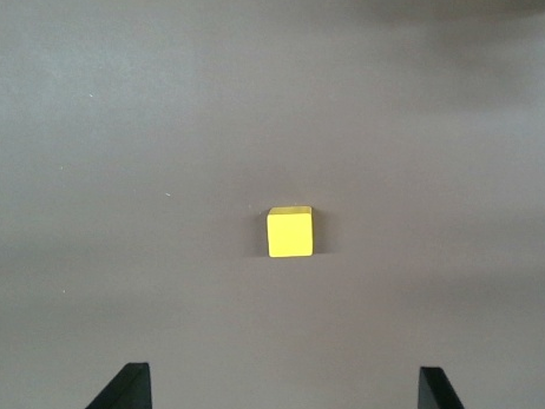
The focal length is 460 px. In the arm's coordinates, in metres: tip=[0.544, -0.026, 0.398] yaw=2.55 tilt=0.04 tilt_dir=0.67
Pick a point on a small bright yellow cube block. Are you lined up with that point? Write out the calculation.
Small bright yellow cube block: at (288, 224)
Going straight down, the gripper lands at: (310, 216)
Gap right in the picture ≈ -0.024 m
Gap up in the picture ≈ -0.009 m
Picture right, in the arm's axes = (cos(yaw), sin(yaw)) = (cos(2.55), sin(2.55)) = (-0.830, 0.558)
Picture up, in the arm's axes = (-sin(yaw), cos(yaw)) = (-0.558, -0.830)
Move = gap right * picture right + gap up * picture up = -0.024 * (-0.830, 0.558) + (-0.009) * (-0.558, -0.830) = (0.025, -0.006) m
Goal = tip + move = (0.544, -0.026) + (0.025, -0.006) = (0.569, -0.032) m
Length of the move = sqrt(0.025^2 + (-0.006)^2) = 0.026 m
Lined up (within 0.02 m)? 0.026 >= 0.02, so no
